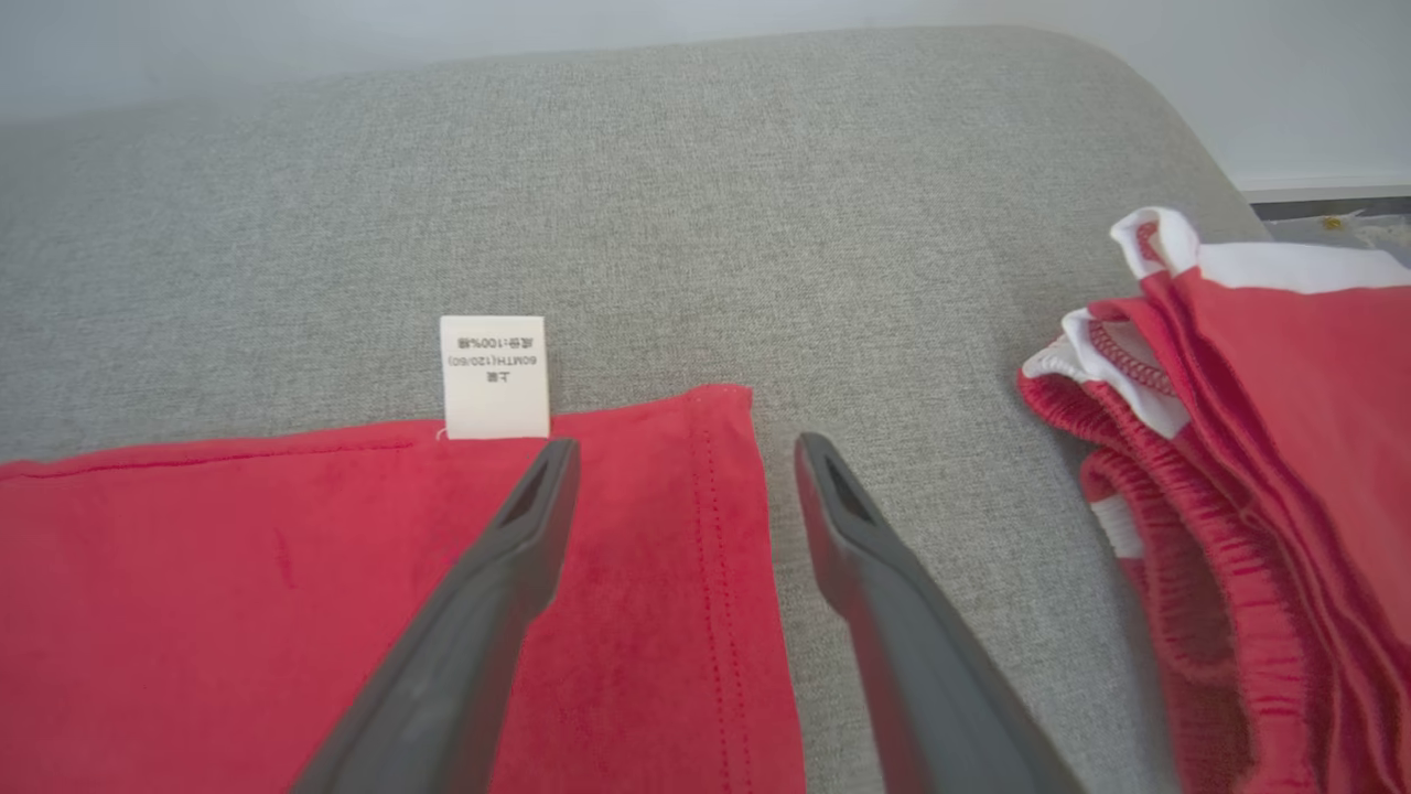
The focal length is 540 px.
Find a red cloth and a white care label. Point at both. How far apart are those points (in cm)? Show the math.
Red cloth: at (223, 566), depth ≈ 13.6 cm
White care label: at (492, 345), depth ≈ 13.9 cm
Difference across the image ≈ 9.0 cm
Depth difference = 13.9 − 13.6 = 0.3 cm
Straight-line distance = √(difference across the image² + depth difference²) = √(9.0² + 0.3²) = 9.0 cm
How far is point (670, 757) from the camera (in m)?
0.124
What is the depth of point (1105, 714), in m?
0.138
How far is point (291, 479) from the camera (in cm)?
14.4
